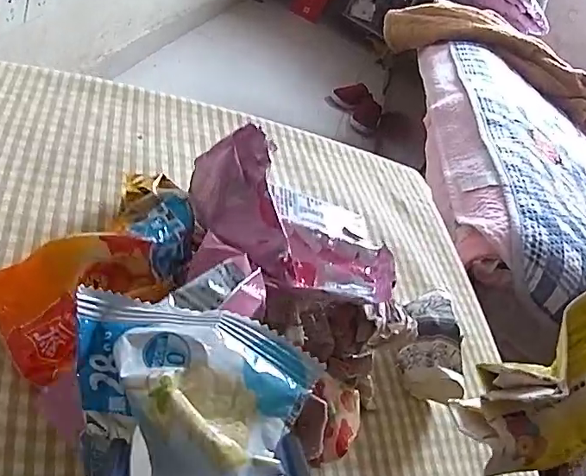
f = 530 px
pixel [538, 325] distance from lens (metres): 0.60
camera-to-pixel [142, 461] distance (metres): 0.10
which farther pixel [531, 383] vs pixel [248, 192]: pixel [248, 192]
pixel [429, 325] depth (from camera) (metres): 0.36
